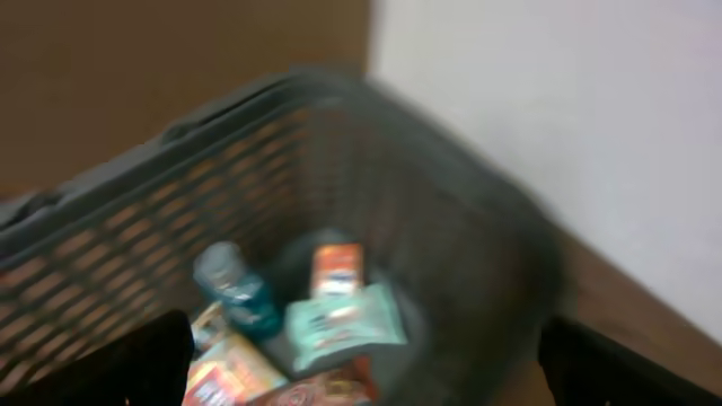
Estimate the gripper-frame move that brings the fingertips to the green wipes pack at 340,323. 0.028 m to the left, 0.242 m down, 0.253 m forward
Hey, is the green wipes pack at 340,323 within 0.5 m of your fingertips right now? yes
